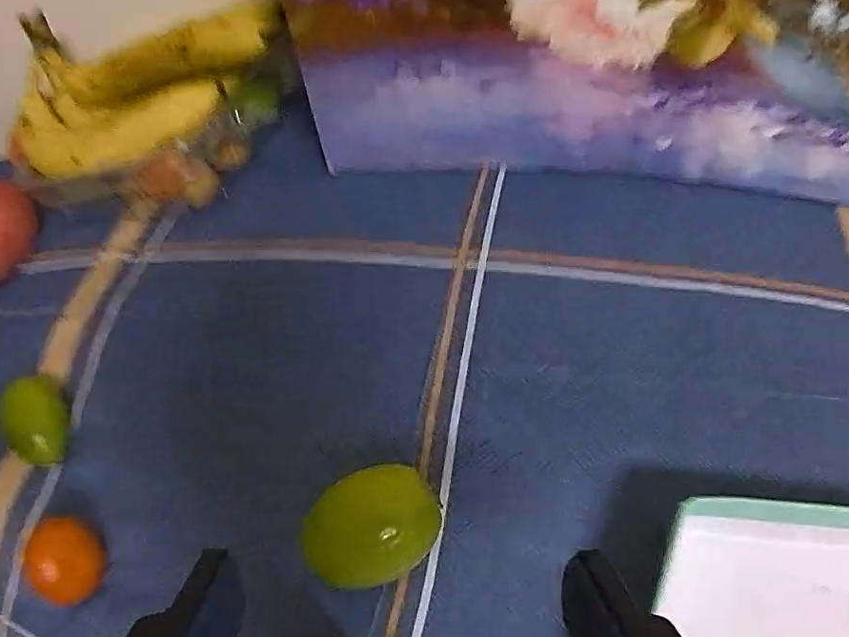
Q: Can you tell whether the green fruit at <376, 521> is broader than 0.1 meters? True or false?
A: False
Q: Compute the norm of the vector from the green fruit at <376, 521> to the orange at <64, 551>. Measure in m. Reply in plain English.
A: It's about 0.138 meters.
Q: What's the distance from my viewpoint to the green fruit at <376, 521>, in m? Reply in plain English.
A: Approximately 0.187 meters.
